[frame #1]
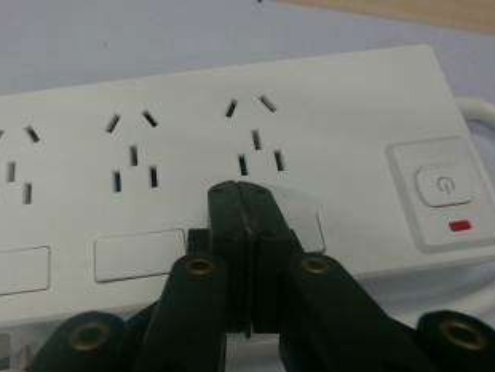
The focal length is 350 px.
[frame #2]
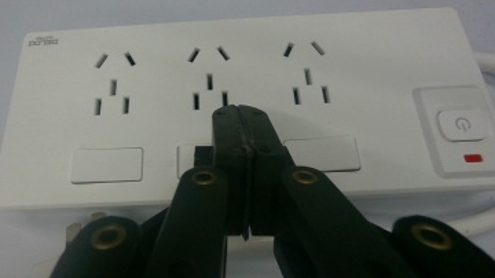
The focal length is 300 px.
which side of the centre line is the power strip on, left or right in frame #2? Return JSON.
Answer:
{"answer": "right"}
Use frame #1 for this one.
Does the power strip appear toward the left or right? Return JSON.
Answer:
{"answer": "left"}
